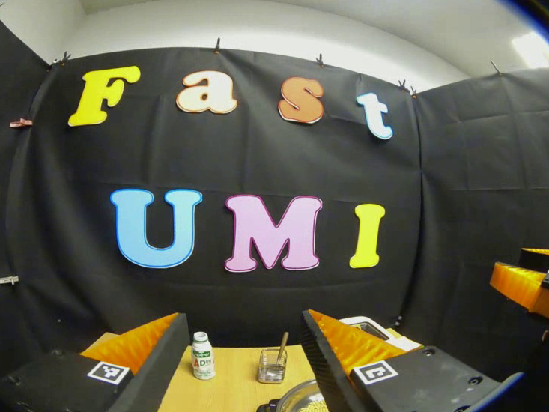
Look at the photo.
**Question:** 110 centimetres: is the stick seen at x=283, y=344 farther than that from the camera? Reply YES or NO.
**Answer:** NO

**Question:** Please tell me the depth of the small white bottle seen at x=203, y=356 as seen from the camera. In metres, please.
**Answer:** That's 0.499 metres.

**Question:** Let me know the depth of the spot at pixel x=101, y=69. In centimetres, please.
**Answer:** Somewhere near 69.6 centimetres.

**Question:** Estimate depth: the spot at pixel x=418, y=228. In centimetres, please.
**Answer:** That's 106.4 centimetres.

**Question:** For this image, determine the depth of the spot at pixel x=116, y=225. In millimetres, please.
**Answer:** The depth is 728 millimetres.

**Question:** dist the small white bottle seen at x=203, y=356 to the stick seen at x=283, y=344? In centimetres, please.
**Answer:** It comes to 23.8 centimetres.

